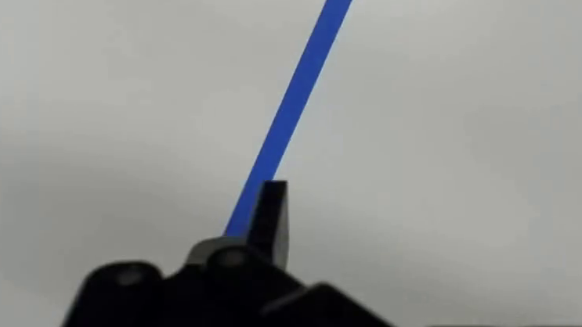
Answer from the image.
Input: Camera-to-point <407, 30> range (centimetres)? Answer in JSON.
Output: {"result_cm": 55.4}
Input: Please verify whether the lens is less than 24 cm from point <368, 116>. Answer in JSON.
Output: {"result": false}
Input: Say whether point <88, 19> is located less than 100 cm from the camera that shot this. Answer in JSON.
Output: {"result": true}
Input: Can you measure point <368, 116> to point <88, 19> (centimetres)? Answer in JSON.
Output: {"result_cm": 28.1}
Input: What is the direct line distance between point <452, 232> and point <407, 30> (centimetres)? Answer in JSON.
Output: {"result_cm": 22.2}
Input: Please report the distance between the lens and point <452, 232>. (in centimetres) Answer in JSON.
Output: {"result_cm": 61.2}
